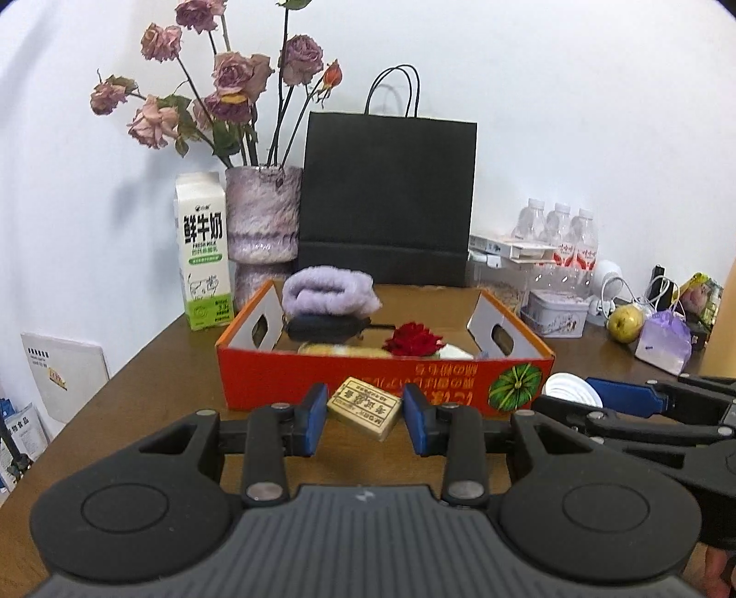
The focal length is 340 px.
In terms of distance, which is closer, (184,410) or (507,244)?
(184,410)

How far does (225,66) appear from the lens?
0.310 m

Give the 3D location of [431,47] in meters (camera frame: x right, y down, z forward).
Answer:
(0.118, -0.470, 0.483)

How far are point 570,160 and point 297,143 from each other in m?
0.526

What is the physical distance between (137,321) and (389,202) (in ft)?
1.983

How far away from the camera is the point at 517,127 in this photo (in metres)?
0.533

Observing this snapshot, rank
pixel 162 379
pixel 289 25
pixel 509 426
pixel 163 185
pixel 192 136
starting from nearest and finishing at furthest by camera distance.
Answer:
pixel 509 426, pixel 162 379, pixel 192 136, pixel 289 25, pixel 163 185

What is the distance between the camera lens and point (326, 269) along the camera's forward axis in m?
0.317

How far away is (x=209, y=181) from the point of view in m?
0.445

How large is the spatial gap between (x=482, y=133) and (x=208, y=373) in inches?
22.97

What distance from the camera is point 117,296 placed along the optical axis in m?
0.633

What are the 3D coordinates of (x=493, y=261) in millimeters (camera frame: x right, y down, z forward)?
(193, -68, 492)

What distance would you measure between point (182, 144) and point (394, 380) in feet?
1.340

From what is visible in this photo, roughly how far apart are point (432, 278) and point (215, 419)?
1.471ft

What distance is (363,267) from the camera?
505 millimetres

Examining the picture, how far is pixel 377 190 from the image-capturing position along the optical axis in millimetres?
474

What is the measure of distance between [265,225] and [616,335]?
620 millimetres

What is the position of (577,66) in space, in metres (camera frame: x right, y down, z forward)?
(0.436, -0.496, 0.475)

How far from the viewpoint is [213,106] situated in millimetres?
343

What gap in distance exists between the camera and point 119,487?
0.049m

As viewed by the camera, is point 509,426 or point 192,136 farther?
point 192,136

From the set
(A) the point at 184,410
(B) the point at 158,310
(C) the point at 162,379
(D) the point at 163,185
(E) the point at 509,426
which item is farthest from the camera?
(B) the point at 158,310

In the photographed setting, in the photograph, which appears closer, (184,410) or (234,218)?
(184,410)
